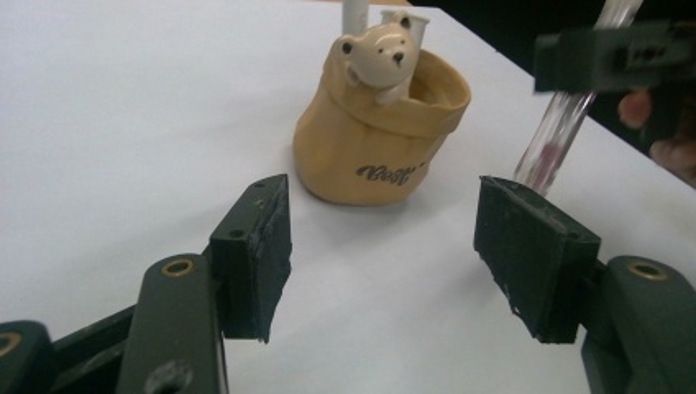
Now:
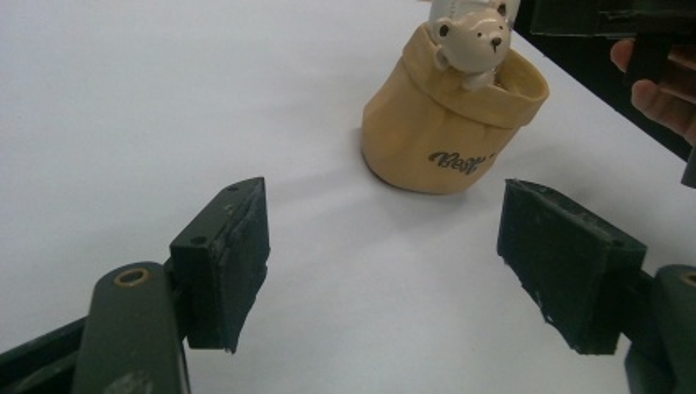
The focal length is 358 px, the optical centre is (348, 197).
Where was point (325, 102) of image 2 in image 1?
[261, 119]
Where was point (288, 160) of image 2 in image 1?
[216, 184]
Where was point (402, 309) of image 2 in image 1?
[333, 331]
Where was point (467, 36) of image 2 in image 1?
[369, 53]
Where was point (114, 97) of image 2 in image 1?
[23, 134]
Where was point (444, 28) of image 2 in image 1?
[346, 46]
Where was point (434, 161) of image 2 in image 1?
[362, 175]
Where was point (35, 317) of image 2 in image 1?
out of view
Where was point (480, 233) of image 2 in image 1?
[420, 242]
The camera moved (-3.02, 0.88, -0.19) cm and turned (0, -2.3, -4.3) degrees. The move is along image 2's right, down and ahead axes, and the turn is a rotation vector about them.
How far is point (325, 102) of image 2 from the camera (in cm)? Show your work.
Same point in image 1: (261, 119)
Lens distortion: small
Corrected for the turn = (261, 119) rotated by (0, 2.3, 4.3) degrees = (282, 114)
Shift in x = 282 − 325 = -43 px
Pixels from centre = 282 − 348 = -66 px
Depth = (focal length × move right − pixels from centre × move ahead) ÷ shift = (358 × (-3.02) − (-66) × (-0.19)) ÷ (-43) = (-1081.16 − 12.54) ÷ (-43) = -1093.7 ÷ (-43) = 25.4 cm
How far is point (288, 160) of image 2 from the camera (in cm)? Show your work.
Same point in image 1: (216, 184)
Lens distortion: small
Corrected for the turn = (216, 184) rotated by (0, 2.3, 4.3) degrees = (233, 175)
Shift in x = 233 − 288 = -55 px
Pixels from centre = 233 − 348 = -115 px
Depth = (focal length × move right − pixels from centre × move ahead) ÷ shift = (358 × (-3.02) − (-115) × (-0.19)) ÷ (-55) = (-1081.16 − 21.85) ÷ (-55) = -1103.01 ÷ (-55) = 20.1 cm
